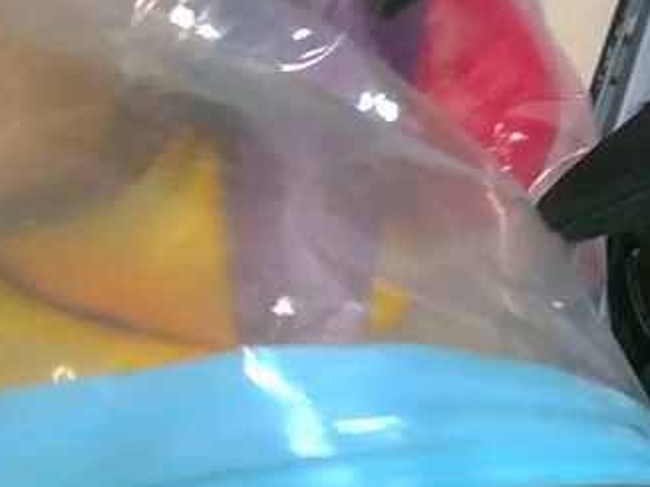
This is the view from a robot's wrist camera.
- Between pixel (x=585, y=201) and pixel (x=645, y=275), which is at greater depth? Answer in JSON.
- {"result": "pixel (x=645, y=275)"}
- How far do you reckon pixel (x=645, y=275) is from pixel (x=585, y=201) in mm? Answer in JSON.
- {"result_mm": 203}
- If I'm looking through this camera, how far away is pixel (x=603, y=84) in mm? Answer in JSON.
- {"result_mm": 386}
